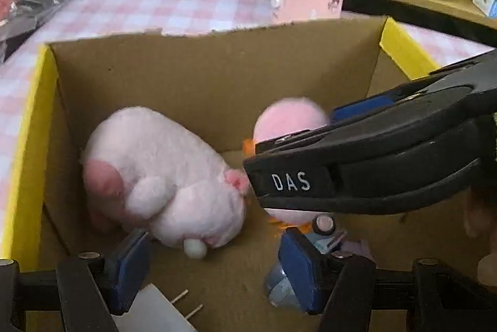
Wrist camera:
How long is the pale pink plush toy at pixel column 148, row 172 physically? No need to be exact. about 10 centimeters
Let's figure out how wide the pale pink plush toy at pixel column 148, row 172 is. No need to be exact. about 7 centimeters
Quick one: the cardboard box or the pale pink plush toy at pixel column 148, row 172, which is farther out from the camera? the cardboard box
Q: distance between the cardboard box at pixel column 212, row 83 and the pale pink plush toy at pixel column 148, row 172? No need to be exact. about 8 centimeters
